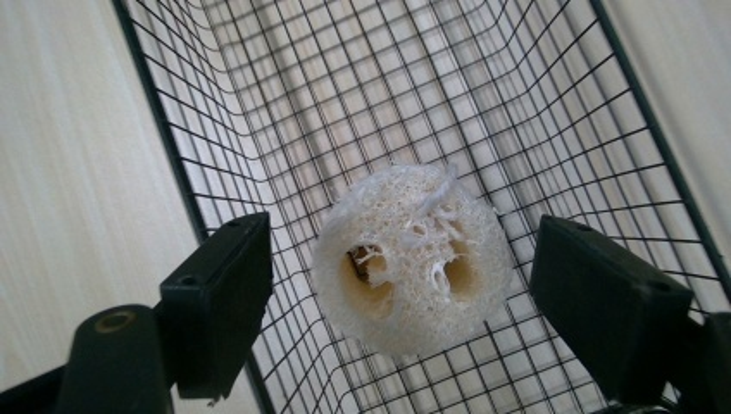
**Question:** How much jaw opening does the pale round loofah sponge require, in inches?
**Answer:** Approximately 2.3 inches

